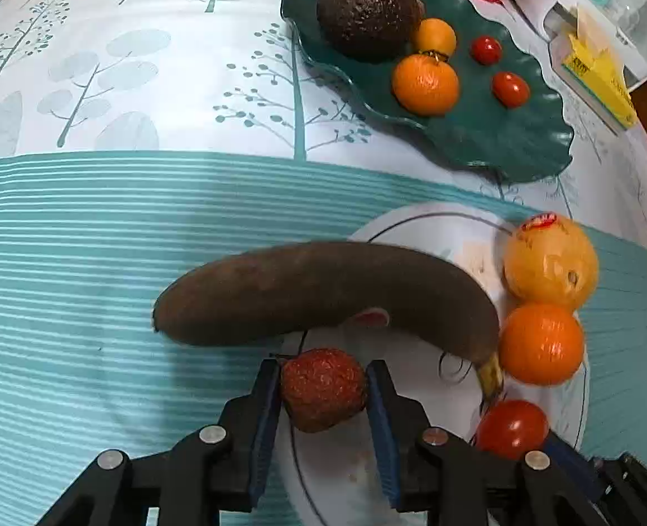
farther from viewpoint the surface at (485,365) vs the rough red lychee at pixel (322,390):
the surface at (485,365)
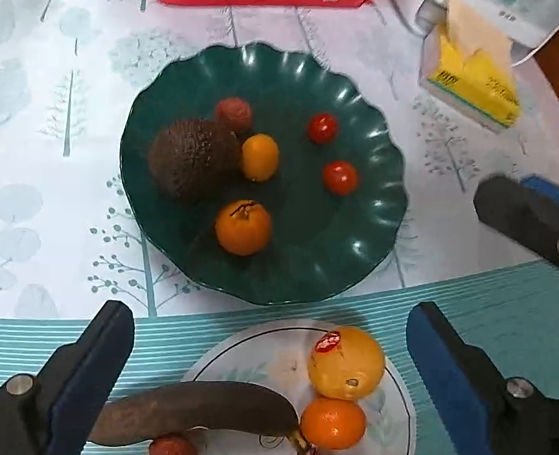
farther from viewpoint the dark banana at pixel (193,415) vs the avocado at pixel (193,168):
the avocado
